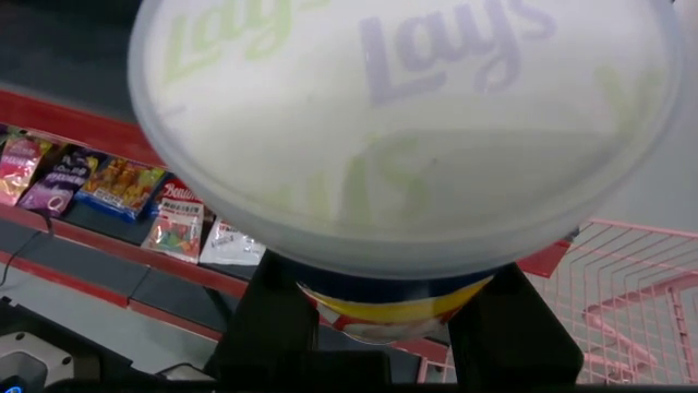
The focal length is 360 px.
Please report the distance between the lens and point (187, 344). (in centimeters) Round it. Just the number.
106
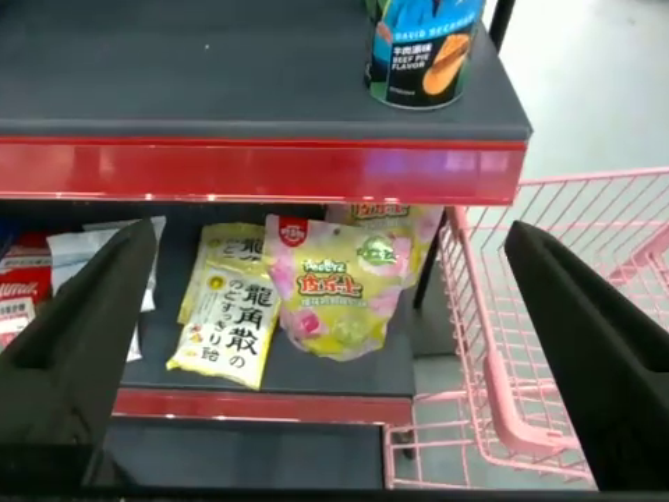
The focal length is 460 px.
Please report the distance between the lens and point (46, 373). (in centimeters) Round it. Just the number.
7
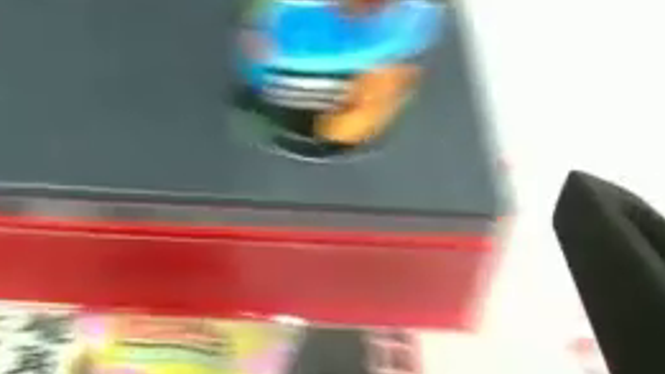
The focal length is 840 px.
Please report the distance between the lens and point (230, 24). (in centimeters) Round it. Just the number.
33
